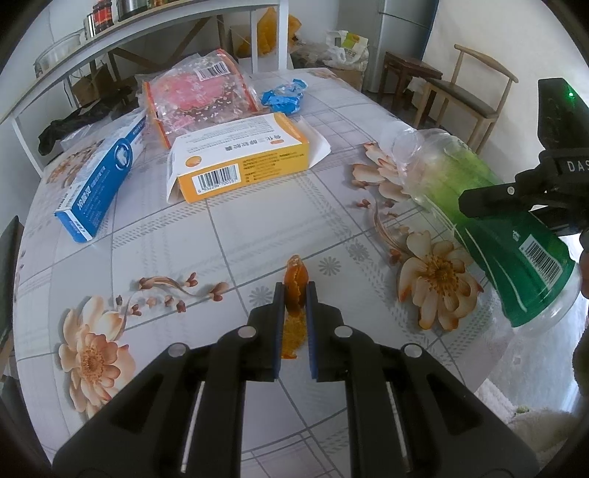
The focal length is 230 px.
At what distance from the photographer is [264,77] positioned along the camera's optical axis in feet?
1.28

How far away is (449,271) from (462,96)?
47.32 inches

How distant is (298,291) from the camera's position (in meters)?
0.12

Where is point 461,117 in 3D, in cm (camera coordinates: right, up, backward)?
(116.3, 82.1, -110.9)

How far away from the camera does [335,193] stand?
0.19 m

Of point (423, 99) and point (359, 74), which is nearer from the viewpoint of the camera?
point (423, 99)

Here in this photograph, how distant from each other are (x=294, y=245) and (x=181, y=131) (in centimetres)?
21.6

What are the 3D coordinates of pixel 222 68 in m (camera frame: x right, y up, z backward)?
(-0.104, 0.236, -0.245)

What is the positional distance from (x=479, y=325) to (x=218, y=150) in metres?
0.26

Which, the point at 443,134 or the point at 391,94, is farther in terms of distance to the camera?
the point at 391,94

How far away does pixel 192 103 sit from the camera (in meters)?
0.24

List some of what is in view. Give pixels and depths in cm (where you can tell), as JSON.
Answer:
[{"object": "yellow carton", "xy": [239, 157], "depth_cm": 17.2}, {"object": "blue toothpaste box", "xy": [99, 176]}, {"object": "flowered tablecloth", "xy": [220, 238], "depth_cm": 16.3}, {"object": "bottle", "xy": [460, 176], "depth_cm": 12.6}, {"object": "wooden chair", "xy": [467, 92]}, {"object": "crumpled blue wrapper", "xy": [283, 94], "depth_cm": 26.3}]

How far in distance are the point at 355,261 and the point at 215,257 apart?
9.9cm

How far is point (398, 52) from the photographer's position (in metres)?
1.21

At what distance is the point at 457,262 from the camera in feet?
0.51

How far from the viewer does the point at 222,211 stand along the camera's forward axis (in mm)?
178

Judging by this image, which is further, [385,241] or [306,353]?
[385,241]

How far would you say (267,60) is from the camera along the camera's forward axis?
120.4 centimetres
